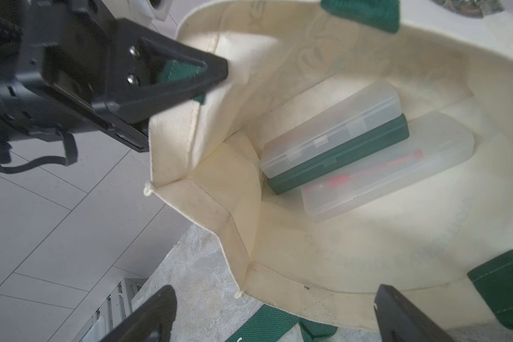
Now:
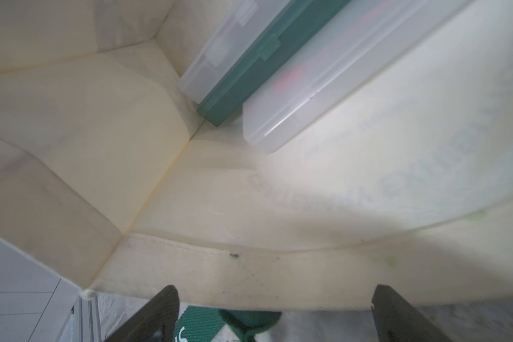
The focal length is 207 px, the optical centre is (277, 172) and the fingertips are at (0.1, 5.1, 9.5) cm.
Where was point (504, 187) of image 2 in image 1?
[456, 273]
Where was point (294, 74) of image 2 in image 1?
[341, 181]
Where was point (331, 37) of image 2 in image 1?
[367, 168]
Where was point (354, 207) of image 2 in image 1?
[378, 270]
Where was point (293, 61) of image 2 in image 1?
[340, 172]
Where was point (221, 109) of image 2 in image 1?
[285, 185]
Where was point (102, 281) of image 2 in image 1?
[246, 288]
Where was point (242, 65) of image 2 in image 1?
[307, 166]
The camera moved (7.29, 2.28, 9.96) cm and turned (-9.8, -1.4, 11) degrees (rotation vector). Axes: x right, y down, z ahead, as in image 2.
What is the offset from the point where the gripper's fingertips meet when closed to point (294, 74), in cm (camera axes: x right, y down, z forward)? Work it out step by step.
Match in image 1: (341, 181)
Lens distortion: small, but non-square pixels can throw off triangulation
Depth by eye ≈ 16.7 cm
Right of the camera ≈ 1.4 cm
Down from the camera ≈ -7.4 cm
Offset = (right, down, depth) - fingertips = (1.4, -7.4, 16.7) - (0.1, 5.1, 9.5) = (1.3, -12.5, 7.2) cm
Is that point where the fingertips would close? no
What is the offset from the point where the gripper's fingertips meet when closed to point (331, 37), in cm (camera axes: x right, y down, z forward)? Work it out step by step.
Match in image 1: (367, 168)
Lens distortion: small, but non-square pixels can throw off triangulation
Depth by eye ≈ 15.2 cm
Right of the camera ≈ 4.0 cm
Down from the camera ≈ -9.2 cm
Offset = (right, down, depth) - fingertips = (4.0, -9.2, 15.2) - (0.1, 5.1, 9.5) = (3.9, -14.3, 5.7) cm
Is that point where the fingertips would close? no
